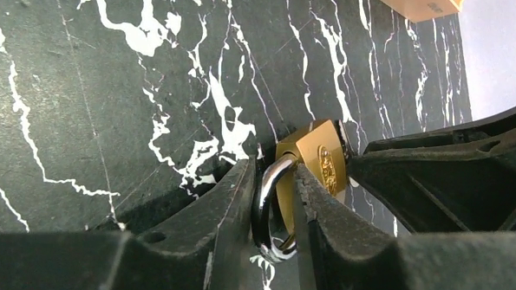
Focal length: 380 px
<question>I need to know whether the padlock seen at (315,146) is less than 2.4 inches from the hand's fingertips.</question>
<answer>yep</answer>
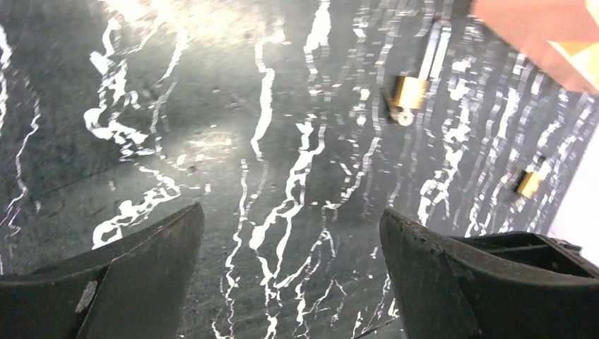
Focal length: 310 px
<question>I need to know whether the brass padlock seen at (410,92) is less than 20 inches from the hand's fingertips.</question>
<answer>yep</answer>
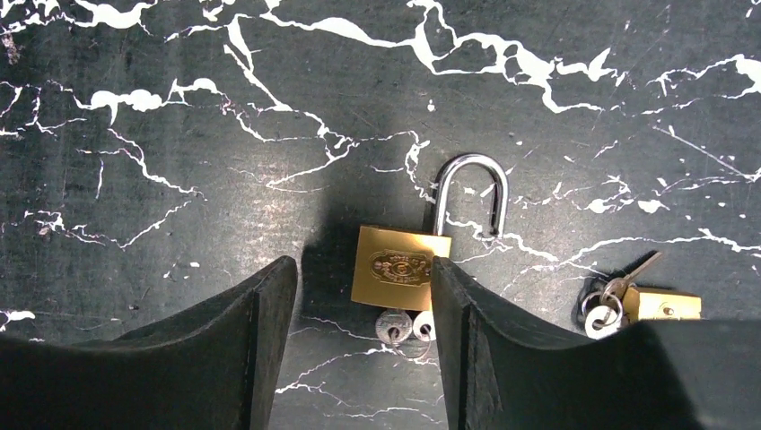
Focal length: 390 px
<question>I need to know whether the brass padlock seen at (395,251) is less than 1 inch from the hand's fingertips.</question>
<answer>yep</answer>
